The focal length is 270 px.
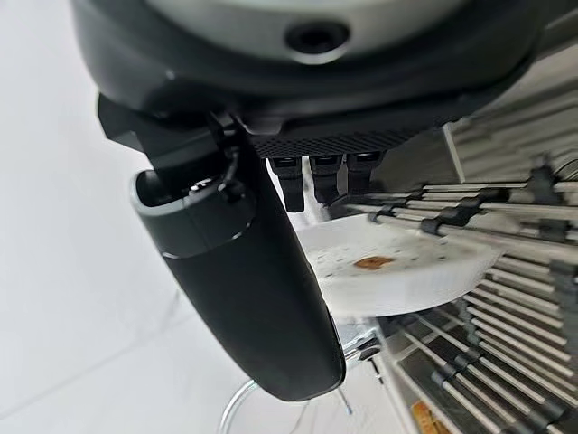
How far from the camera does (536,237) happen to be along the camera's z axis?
13.2 cm

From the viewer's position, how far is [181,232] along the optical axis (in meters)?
0.063

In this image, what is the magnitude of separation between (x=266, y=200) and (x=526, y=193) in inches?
5.69

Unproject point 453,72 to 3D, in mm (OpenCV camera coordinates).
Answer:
(28, -27, 47)

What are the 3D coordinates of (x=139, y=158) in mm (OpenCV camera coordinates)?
(-258, -120, 476)

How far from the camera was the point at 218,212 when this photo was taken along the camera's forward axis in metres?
0.063

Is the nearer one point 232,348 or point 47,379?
point 232,348

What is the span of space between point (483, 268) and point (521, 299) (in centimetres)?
10.0

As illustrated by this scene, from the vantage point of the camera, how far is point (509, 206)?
144 mm

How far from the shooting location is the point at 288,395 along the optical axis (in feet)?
0.304

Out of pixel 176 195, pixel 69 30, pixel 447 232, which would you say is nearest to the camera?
pixel 176 195

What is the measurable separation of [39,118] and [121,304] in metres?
0.334

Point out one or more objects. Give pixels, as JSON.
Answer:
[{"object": "plate", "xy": [397, 267]}]

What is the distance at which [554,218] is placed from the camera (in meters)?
0.128

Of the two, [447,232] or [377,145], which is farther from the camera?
[447,232]

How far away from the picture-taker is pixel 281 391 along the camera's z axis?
91 millimetres

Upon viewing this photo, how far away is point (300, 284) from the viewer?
78 millimetres
